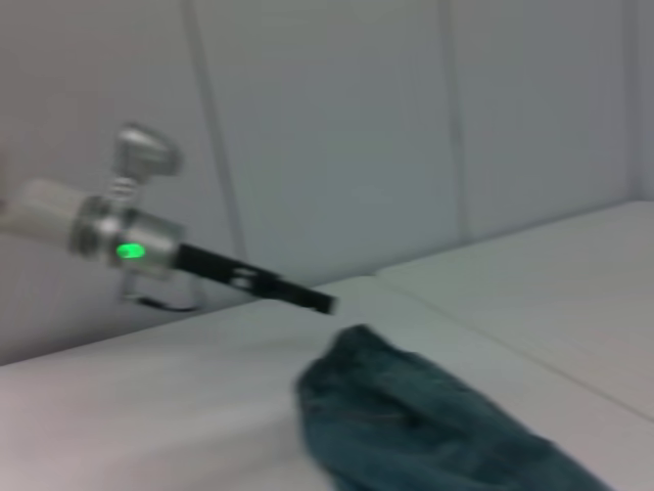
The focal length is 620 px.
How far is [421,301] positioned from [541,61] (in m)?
0.417

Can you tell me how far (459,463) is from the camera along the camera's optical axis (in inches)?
18.14

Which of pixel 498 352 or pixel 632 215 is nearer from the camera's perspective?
pixel 498 352

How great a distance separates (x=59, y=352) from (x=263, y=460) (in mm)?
409

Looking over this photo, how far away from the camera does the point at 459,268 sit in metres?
0.893

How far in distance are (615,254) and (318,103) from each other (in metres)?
0.458

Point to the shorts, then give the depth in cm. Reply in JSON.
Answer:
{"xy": [409, 419], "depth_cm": 51.8}

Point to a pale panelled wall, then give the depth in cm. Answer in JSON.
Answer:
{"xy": [409, 123], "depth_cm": 88.0}

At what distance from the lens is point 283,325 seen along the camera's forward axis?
782mm

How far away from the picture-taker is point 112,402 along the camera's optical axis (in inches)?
25.43

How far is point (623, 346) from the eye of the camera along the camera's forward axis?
0.614m

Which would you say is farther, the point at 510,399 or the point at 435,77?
the point at 435,77

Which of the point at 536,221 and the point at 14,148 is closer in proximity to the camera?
the point at 14,148

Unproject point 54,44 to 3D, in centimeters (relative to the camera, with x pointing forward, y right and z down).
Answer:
(70.2, -31.4, -22.7)

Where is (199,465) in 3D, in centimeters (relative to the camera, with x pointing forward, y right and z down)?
(51.6, -11.1, 18.1)

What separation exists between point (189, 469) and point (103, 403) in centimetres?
17.9

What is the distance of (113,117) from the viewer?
29.17 inches

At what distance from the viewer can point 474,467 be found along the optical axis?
1.484 ft

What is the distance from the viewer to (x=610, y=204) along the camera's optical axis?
105.9 cm
